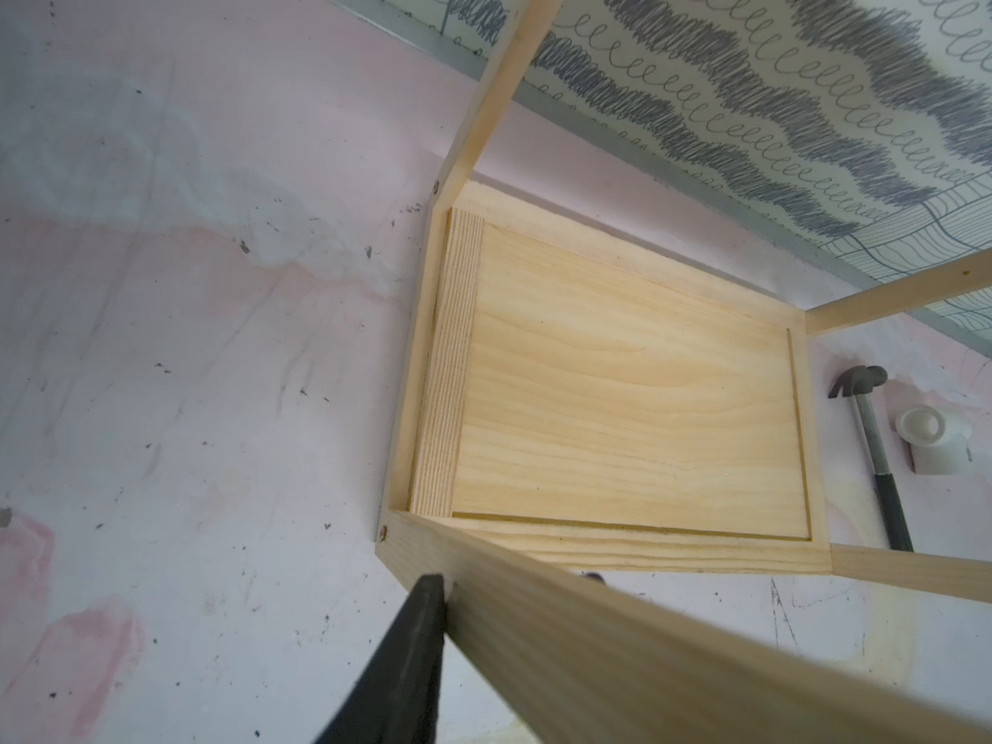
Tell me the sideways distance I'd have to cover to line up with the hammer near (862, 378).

30.7cm right

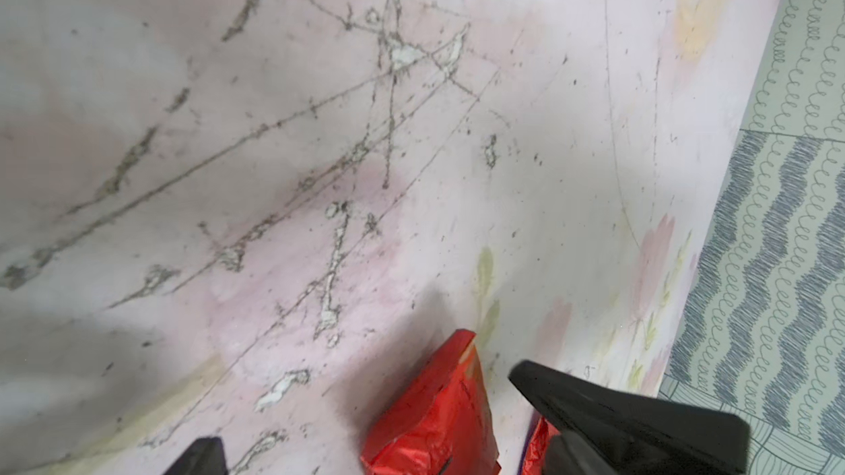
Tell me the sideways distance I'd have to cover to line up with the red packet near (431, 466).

1.5cm right

